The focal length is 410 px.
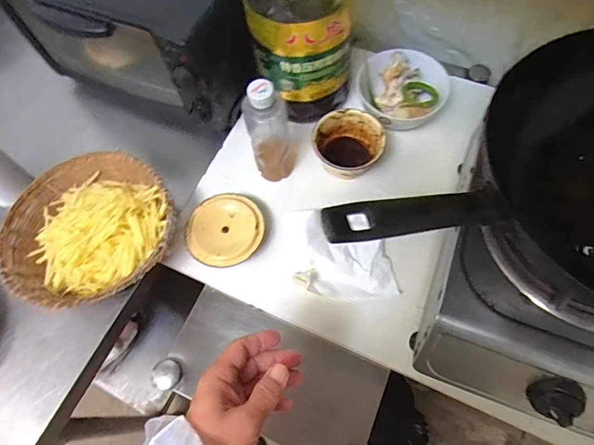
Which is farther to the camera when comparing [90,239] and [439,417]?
[439,417]

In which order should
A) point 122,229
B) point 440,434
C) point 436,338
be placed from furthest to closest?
point 440,434 > point 122,229 > point 436,338

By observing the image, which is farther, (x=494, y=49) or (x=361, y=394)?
(x=494, y=49)

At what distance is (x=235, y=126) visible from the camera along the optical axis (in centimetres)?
69.1

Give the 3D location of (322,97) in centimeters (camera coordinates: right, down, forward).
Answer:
(4.0, -19.5, 63.2)

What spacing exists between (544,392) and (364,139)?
0.41 metres

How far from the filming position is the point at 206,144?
0.68 m

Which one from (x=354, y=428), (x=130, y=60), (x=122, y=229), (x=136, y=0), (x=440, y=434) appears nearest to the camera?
(x=354, y=428)

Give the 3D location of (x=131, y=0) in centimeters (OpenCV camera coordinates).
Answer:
(-29.7, -39.7, 72.6)

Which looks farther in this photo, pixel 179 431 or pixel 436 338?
pixel 436 338

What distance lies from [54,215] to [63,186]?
54mm

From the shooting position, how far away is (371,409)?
529 mm

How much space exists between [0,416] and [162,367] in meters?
0.22

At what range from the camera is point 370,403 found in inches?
20.97

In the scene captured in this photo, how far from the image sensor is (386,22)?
2.388 feet

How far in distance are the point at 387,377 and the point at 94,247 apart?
44.1 cm

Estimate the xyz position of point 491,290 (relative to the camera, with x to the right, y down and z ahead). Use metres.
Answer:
(0.217, 0.076, 0.453)

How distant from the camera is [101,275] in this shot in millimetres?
559

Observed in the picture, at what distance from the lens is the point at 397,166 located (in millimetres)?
673

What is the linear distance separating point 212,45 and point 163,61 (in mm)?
82

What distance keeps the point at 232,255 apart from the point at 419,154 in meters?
0.34

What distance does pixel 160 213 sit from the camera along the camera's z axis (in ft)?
1.97

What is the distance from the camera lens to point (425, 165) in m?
0.67
